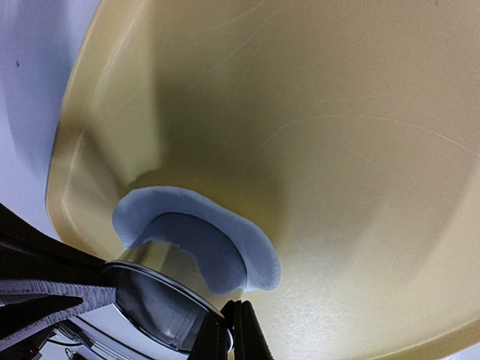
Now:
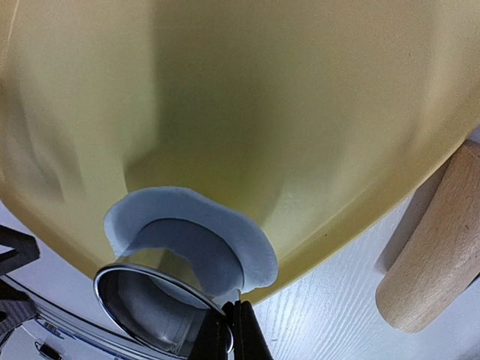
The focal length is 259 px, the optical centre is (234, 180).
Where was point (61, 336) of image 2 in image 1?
out of view
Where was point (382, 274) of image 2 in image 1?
out of view
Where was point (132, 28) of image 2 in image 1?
out of view
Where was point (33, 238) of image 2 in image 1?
moved
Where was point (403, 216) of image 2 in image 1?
out of view
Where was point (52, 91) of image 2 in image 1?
[296, 179]
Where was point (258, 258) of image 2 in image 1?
moved
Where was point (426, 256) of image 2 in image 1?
out of view
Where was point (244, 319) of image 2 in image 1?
on the gripper
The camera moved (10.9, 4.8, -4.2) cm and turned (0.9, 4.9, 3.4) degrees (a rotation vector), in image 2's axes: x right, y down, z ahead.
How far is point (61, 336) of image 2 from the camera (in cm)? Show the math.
Same point in image 1: out of view, so can't triangulate
Depth by eye ~ 37.1 cm
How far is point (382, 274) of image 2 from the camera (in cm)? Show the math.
Same point in image 1: out of view, so can't triangulate
Depth by eye ~ 13.2 cm
